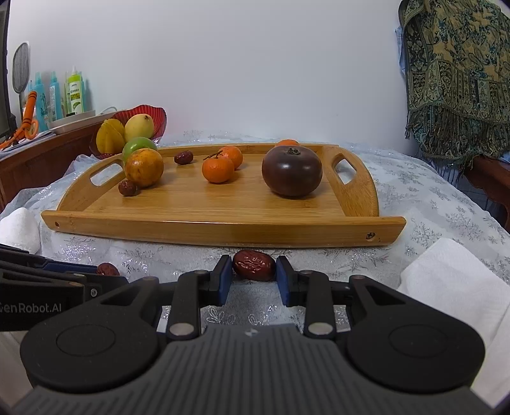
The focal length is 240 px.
<question>So which is further, the dark round fruit @ [291, 169] or the dark purple fruit @ [250, 264]?
[A] the dark purple fruit
[B] the dark round fruit</question>
<answer>[B]</answer>
<question>Planning a pinch grasp on the dark round fruit @ [291, 169]: how wide is it?
[A] 0.063 meters
[B] 0.030 meters</question>
<answer>[A]</answer>
<question>Estimate depth: the red bowl @ [158, 114].
[A] 0.565 meters
[B] 1.239 meters
[C] 0.258 meters
[D] 0.118 meters</question>
<answer>[A]</answer>
